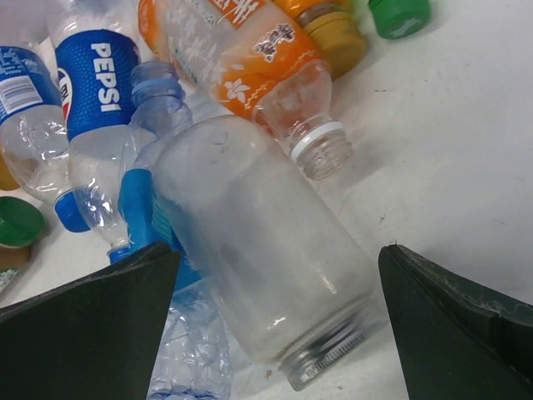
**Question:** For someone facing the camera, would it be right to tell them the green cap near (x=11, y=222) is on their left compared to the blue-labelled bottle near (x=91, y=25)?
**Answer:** No

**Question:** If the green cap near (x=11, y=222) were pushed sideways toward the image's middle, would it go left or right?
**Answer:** Right

